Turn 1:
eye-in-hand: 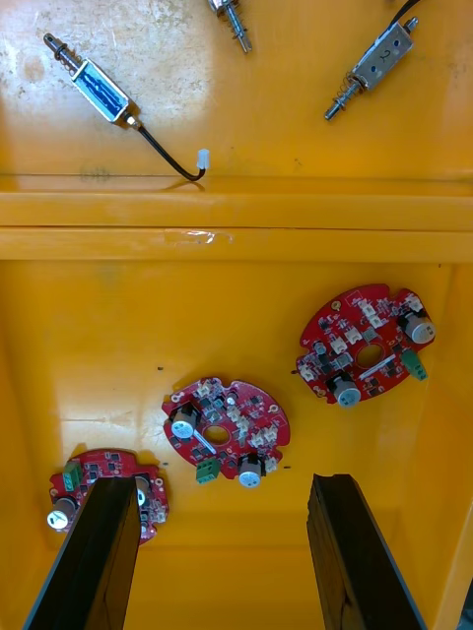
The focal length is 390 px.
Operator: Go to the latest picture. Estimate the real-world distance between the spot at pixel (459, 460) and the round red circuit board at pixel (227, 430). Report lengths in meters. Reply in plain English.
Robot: It comes to 0.154 m.
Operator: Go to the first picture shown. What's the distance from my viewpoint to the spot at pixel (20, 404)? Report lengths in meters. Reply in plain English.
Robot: Maybe 0.282 m.
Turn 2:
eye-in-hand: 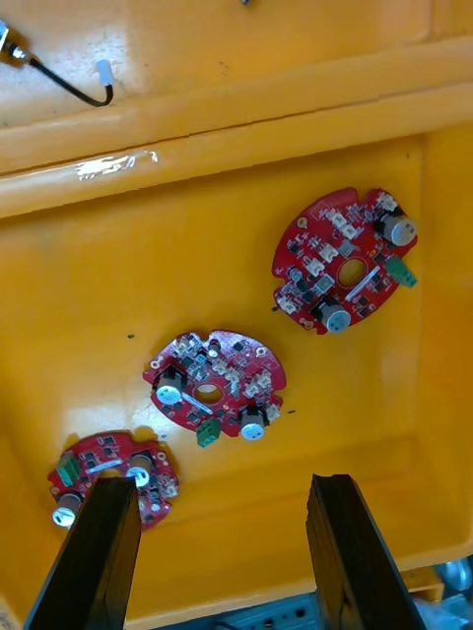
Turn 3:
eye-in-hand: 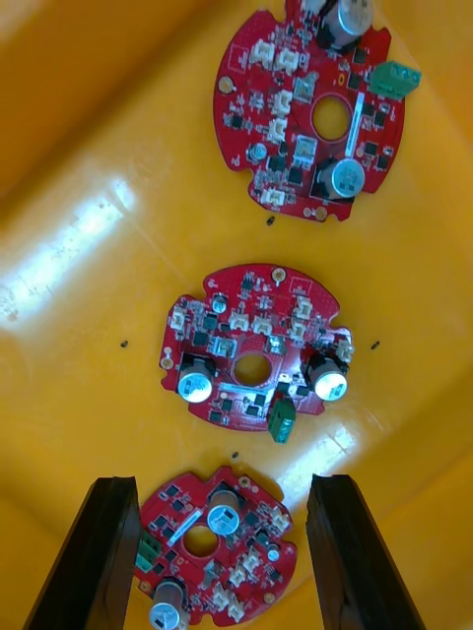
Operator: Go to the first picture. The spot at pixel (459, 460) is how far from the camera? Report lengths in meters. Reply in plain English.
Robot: I'd say 0.247 m.
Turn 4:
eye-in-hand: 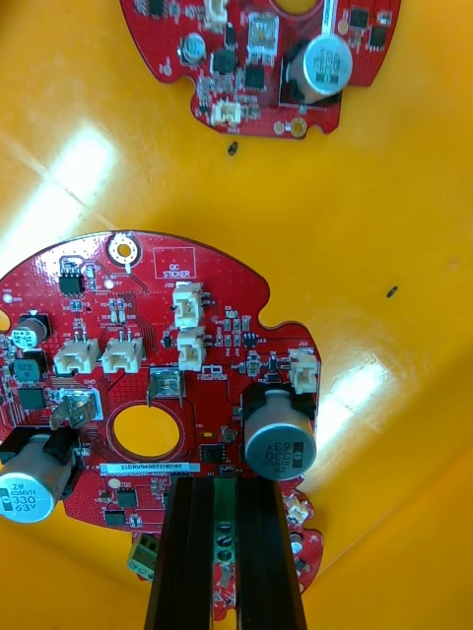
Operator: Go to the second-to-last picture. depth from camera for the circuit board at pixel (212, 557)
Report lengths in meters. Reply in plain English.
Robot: 0.213 m from the camera.
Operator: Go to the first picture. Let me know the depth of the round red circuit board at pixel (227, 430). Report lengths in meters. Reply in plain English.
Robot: Around 0.279 m.
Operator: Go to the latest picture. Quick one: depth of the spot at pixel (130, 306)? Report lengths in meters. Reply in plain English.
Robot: Roughly 0.093 m from the viewpoint.
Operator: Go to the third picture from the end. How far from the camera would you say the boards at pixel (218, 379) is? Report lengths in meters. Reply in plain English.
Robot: It's about 0.255 m away.
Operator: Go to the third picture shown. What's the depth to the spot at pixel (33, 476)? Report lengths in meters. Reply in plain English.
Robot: 0.204 m.
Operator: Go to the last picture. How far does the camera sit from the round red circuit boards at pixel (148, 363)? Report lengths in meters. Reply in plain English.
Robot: The round red circuit boards at pixel (148, 363) sits about 0.099 m away.
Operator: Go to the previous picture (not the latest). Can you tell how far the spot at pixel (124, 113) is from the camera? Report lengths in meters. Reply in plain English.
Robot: Its depth is about 0.172 m.
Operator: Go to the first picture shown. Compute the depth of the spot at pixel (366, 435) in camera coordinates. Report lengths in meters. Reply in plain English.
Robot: 0.295 m.
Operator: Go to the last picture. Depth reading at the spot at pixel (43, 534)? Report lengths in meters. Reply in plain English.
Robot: The depth is 0.189 m.
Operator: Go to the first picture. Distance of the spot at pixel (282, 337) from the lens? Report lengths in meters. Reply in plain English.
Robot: The camera is 0.264 m from the spot at pixel (282, 337).
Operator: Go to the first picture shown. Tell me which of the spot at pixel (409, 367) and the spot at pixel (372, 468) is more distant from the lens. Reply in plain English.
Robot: The spot at pixel (372, 468) lies farther out.
